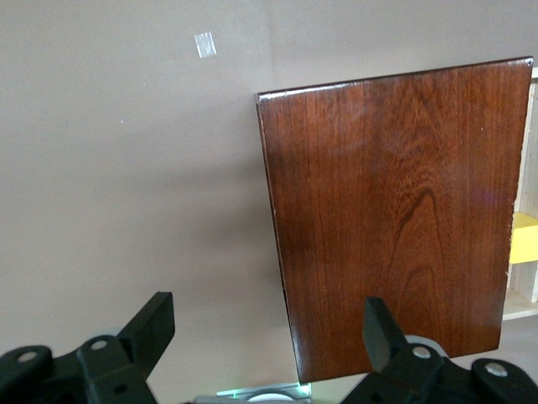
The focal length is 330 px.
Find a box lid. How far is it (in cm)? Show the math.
Pixel: (396, 218)
Opposite edges: (276, 238), (512, 205)
Size in the image = √((512 - 276)² + (238 - 205)²) = 238 px
Physical size ≈ 25.4 cm
Distance from the camera = focal length × physical size / size in the image = 330 × 25.4 / 238 = 35.2 cm
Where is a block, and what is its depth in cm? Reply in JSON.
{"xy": [524, 237], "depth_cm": 40.1}
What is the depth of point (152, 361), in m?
0.123
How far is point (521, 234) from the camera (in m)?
0.399
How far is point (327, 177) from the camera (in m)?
0.318
